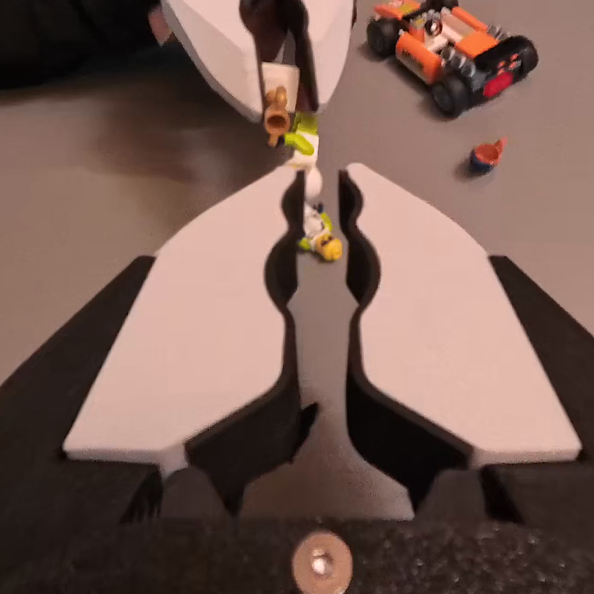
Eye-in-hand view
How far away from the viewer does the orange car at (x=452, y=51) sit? 23.8 cm
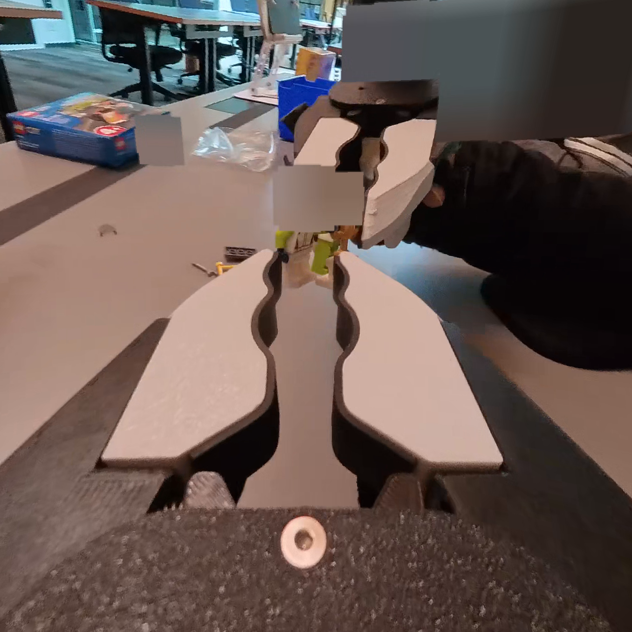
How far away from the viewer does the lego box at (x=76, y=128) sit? 44.3 cm
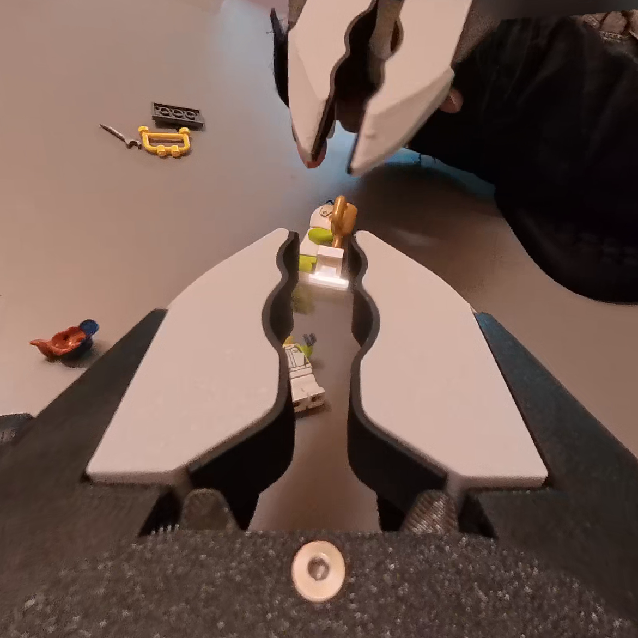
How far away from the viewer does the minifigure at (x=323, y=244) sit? 13.2 cm
